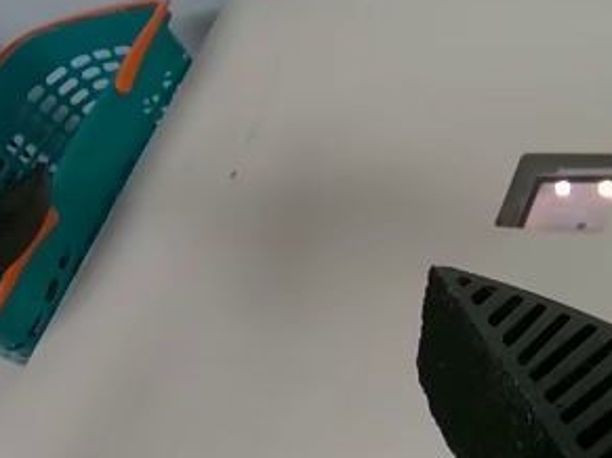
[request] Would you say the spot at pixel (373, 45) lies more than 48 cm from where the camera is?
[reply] Yes
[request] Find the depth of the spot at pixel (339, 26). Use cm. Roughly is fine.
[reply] 68 cm
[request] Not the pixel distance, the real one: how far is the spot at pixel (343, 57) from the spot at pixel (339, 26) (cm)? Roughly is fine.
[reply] 4 cm
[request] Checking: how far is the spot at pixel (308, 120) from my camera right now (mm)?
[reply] 642 mm
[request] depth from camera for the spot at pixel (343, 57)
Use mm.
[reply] 659 mm
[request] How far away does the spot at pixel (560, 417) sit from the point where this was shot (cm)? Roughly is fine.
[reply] 8 cm
